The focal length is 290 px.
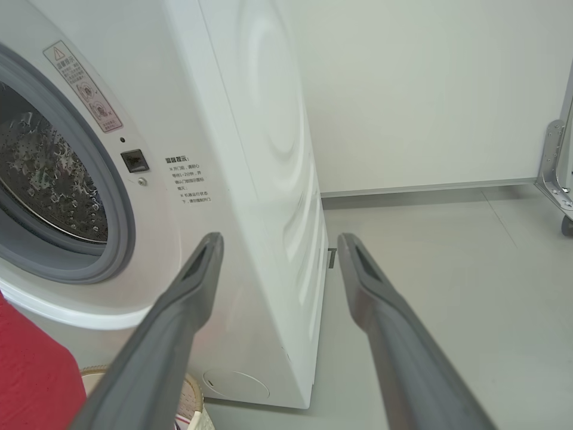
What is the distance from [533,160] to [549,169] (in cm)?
5.1

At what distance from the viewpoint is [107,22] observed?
199 millimetres

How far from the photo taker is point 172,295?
77mm

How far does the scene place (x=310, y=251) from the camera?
563 millimetres

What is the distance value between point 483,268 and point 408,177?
315 mm

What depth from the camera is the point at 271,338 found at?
1.157ft

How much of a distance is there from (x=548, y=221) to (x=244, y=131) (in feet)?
2.807

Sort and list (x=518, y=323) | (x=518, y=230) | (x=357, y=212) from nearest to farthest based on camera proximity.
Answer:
(x=518, y=323)
(x=518, y=230)
(x=357, y=212)

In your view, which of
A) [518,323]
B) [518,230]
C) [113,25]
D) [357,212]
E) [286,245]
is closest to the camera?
[113,25]

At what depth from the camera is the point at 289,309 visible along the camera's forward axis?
15.36 inches

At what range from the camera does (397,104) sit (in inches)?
30.56

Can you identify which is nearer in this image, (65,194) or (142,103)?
(142,103)

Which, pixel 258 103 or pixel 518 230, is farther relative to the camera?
pixel 518 230

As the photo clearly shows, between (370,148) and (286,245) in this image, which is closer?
(286,245)

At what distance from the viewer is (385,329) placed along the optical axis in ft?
0.231

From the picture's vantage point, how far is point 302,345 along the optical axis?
442 mm

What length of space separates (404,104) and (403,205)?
1.034 ft

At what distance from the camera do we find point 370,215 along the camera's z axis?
93.5 centimetres

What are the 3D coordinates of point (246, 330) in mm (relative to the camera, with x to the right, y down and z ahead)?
(-51, 144, 352)

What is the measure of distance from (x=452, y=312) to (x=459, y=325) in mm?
32

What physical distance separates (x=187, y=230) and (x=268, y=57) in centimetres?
26.9

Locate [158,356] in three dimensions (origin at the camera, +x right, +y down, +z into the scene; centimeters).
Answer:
(-2.8, 3.1, 6.0)

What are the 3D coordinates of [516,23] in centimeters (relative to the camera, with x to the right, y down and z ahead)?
(48.5, -40.4, 65.3)
